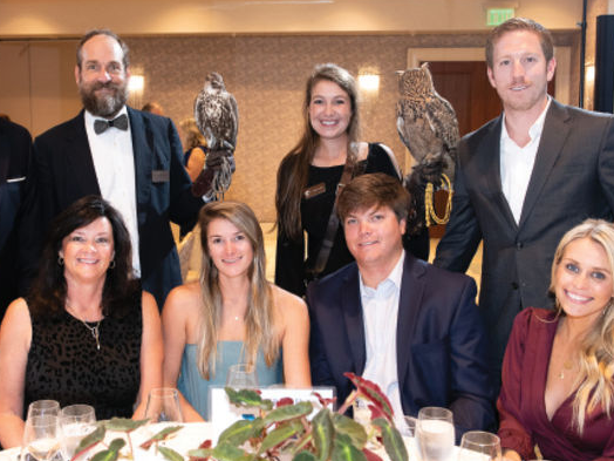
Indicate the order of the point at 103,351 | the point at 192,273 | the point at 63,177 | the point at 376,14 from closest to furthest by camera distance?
the point at 103,351
the point at 63,177
the point at 192,273
the point at 376,14

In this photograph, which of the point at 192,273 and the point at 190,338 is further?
the point at 192,273

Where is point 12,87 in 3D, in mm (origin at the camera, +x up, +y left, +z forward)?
(2064, 4255, 10467)

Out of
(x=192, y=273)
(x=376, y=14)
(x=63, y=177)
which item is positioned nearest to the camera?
(x=63, y=177)

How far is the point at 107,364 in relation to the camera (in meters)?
2.18

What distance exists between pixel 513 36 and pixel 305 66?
806 centimetres

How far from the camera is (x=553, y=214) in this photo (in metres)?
2.27

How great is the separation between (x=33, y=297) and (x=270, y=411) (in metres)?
1.36

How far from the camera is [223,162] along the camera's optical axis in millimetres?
2458

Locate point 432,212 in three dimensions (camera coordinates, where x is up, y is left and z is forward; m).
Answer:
(0.06, -0.44, 2.58)

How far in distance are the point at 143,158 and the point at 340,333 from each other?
106 centimetres

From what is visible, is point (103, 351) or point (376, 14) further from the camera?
point (376, 14)

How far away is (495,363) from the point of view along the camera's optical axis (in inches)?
97.4

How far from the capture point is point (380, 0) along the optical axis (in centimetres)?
915

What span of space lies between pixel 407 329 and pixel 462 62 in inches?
315

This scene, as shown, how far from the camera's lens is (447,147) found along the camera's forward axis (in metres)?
2.51

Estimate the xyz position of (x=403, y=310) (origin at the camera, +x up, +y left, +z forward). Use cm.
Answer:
(-25, -30, 226)

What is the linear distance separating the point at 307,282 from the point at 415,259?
688mm

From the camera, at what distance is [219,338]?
7.69 feet

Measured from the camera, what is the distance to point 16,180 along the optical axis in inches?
101

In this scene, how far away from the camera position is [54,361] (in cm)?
214

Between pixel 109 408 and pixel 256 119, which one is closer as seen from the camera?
pixel 109 408

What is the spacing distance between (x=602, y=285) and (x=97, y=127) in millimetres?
1835
